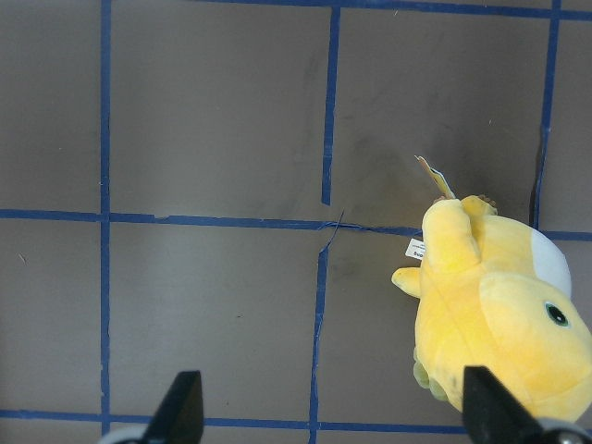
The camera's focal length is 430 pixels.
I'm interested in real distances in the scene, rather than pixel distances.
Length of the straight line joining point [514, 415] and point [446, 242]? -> 9.5 in
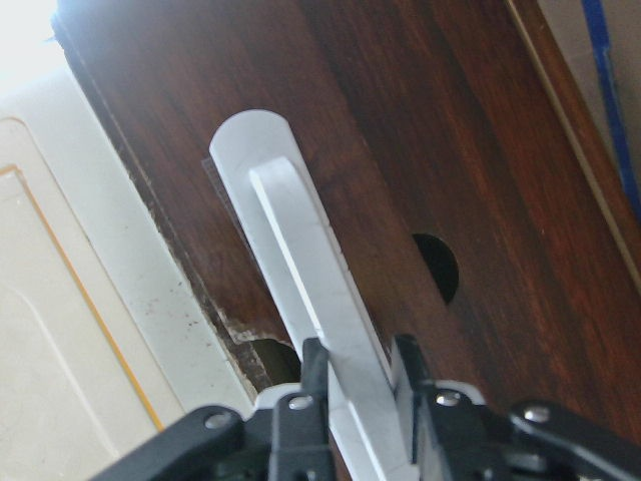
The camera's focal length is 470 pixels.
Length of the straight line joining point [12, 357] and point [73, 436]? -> 1.7 in
